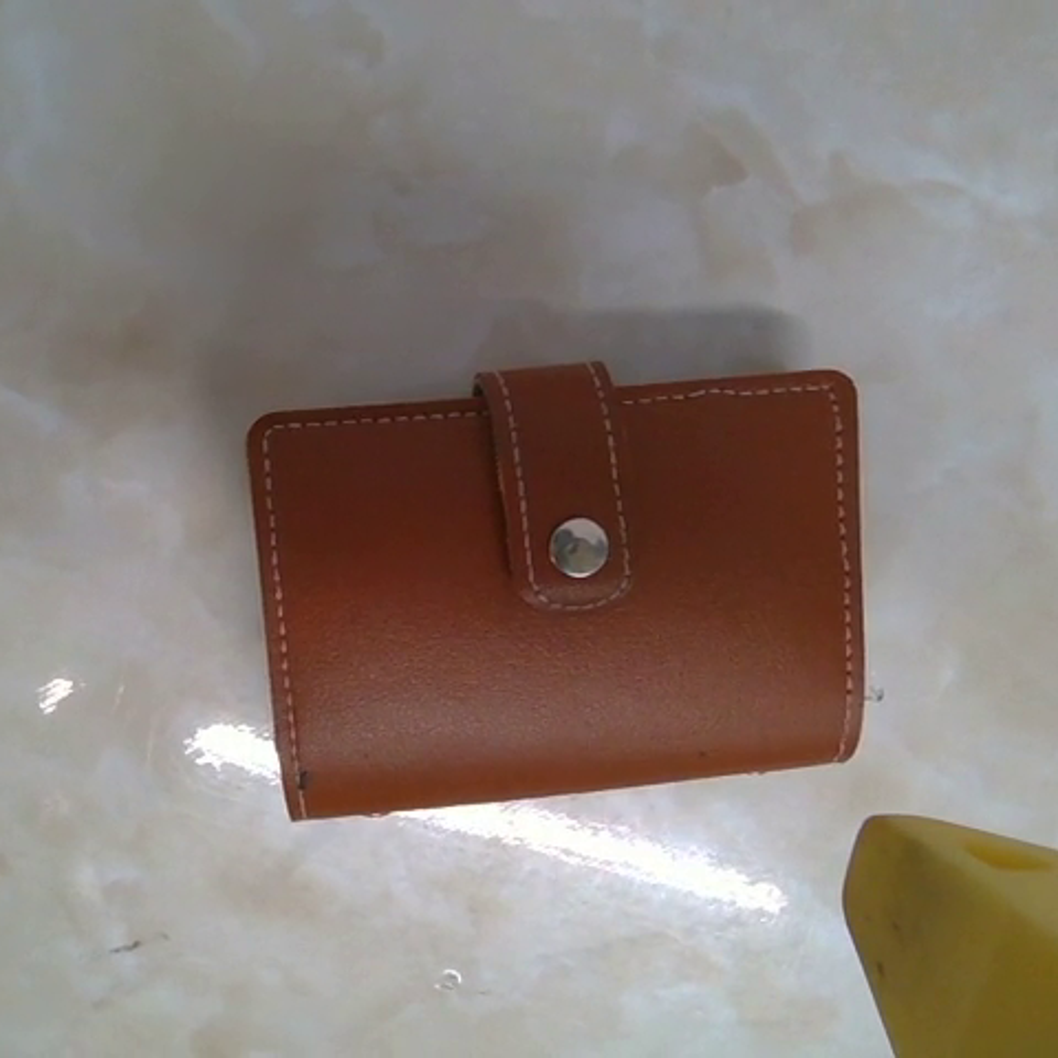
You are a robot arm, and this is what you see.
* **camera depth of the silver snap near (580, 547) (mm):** 142
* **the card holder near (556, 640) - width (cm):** 10.4
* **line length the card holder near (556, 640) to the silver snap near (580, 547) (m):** 0.017
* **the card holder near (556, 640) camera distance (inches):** 5.8
